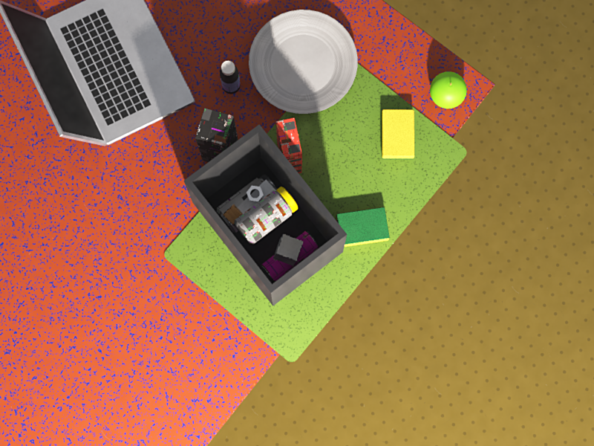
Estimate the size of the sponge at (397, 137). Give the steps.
Actual span ≈ 11.5 cm
Edge pixels: (397, 109), (397, 158)
Apparent span = 158 − 109 = 49 px
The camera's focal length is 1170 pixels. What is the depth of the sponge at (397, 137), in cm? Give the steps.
Distance from the camera = focal length × actual span ÷ apparent span = 1170 × 11.5 ÷ 49 = 274.6 cm
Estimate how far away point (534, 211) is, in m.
3.561
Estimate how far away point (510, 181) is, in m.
3.579
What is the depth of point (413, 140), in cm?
267.8
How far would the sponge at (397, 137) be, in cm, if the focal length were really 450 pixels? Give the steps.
Distance from the camera = focal length × actual span ÷ apparent span = 450 × 11.5 ÷ 49 = 105.6 cm
